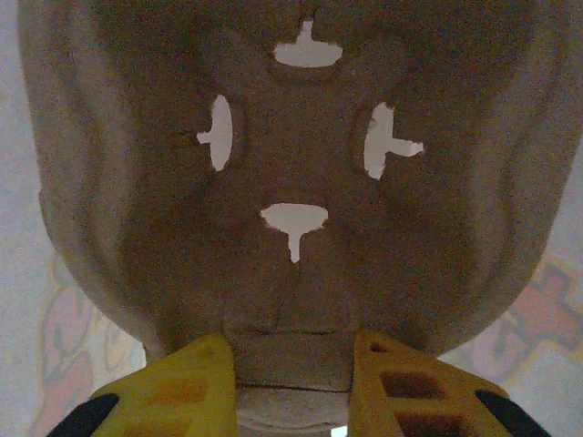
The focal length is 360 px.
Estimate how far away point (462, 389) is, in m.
0.063
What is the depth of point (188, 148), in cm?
9.7
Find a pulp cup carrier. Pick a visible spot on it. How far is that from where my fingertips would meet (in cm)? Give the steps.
Where the fingertips would meet: pixel (293, 354), depth ≈ 9.3 cm
Pulp cup carrier: pixel (291, 137), depth ≈ 11.2 cm
Ahead = object depth - fingertip depth = 11.2 - 9.3 = 1.9 cm
Right of the fingertips ≈ 0.0 cm
Down from the fingertips ≈ -6.1 cm
Straight-line distance = sqrt(ahead^2 + right^2 + down^2) = sqrt(1.9^2 + 0.0^2 + (-6.1)^2) = 6.4 cm
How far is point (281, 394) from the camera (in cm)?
8.1
